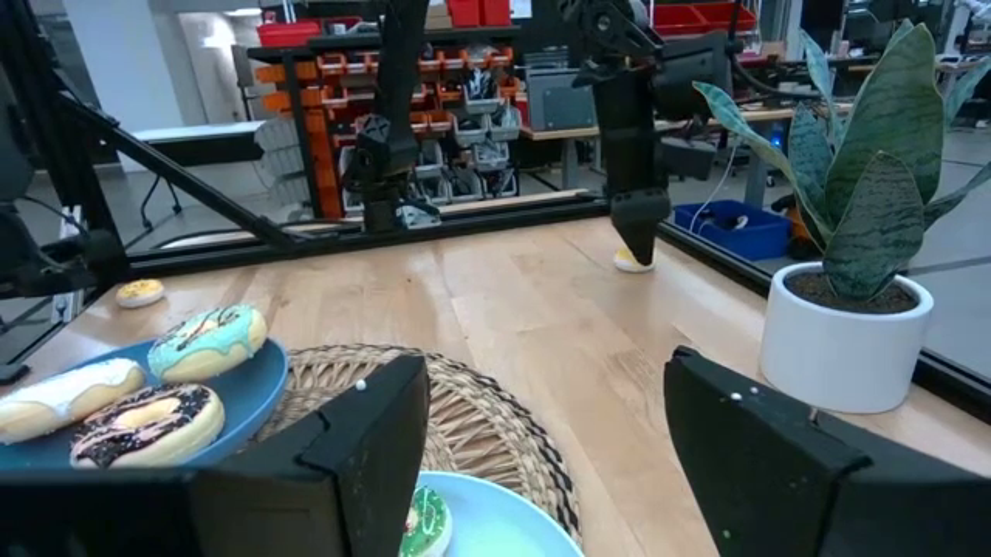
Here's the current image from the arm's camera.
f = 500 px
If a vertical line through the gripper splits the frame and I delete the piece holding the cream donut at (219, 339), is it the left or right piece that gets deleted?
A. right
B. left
B.
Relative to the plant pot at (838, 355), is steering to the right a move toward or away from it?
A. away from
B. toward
B.
